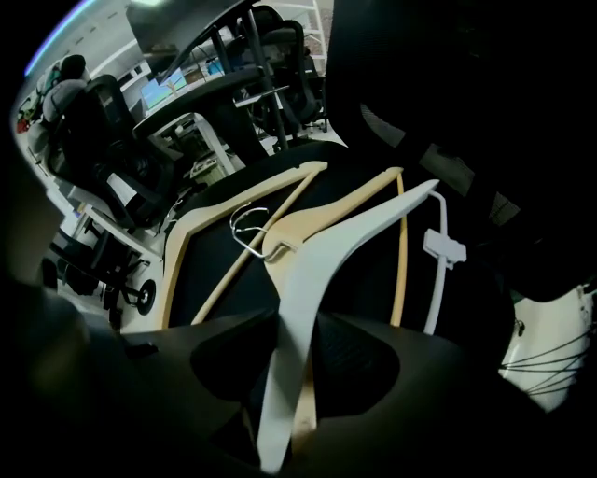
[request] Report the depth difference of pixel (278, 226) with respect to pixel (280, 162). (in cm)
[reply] -8.6 centimetres
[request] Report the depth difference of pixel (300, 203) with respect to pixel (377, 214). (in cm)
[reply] 5.4 centimetres
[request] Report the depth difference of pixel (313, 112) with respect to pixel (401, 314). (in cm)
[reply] 66.6 centimetres
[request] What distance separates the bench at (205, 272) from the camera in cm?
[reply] 16.2 centimetres
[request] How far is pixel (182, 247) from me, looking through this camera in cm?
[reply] 17.9 centimetres
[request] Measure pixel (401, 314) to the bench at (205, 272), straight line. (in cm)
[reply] 22.4 centimetres
